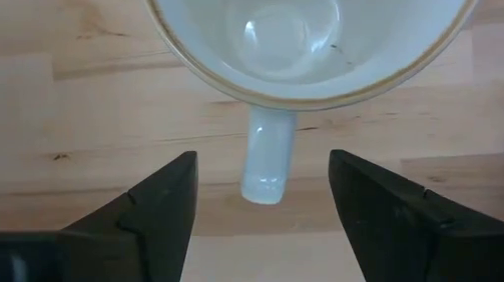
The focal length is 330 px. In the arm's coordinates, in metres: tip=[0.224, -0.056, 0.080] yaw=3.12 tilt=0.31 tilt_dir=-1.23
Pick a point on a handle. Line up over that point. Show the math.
Handle: at (269, 159)
Spot straight below the gripper: (263, 161)
Gap right in the picture ~ 0.002 m
Gap up in the picture ~ 0.002 m
Picture right, in the arm's axes = (cos(yaw), sin(yaw)) = (cos(3.12), sin(3.12)) = (-1.000, 0.022)
Picture up, in the arm's axes = (-sin(yaw), cos(yaw)) = (-0.022, -1.000)
Move = gap right * picture right + gap up * picture up = 0.002 * (-1.000, 0.022) + 0.002 * (-0.022, -1.000) = (-0.002, -0.002) m
New position = tip + move = (0.224, -0.056) + (-0.002, -0.002) = (0.222, -0.058) m
Distance to move = sqrt((-0.002)**2 + (-0.002)**2) = 0.003 m
Lined up before moving (within 0.02 m)? 0.003 < 0.02, so yes
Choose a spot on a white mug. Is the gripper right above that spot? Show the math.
White mug: at (313, 14)
Spot straight below the gripper: (263, 161)
Gap right in the picture ~ 0.028 m
Gap up in the picture ~ 0.069 m
Picture right, in the arm's axes = (cos(yaw), sin(yaw)) = (cos(3.12), sin(3.12)) = (-1.000, 0.022)
Picture up, in the arm's axes = (-sin(yaw), cos(yaw)) = (-0.022, -1.000)
Move = gap right * picture right + gap up * picture up = 0.028 * (-1.000, 0.022) + 0.069 * (-0.022, -1.000) = (-0.030, -0.068) m
New position = tip + move = (0.224, -0.056) + (-0.030, -0.068) = (0.194, -0.124) m
Distance to move = sqrt((-0.030)**2 + (-0.068)**2) = 0.074 m
Lined up (within 0.02 m)? 0.074 >= 0.02, so no
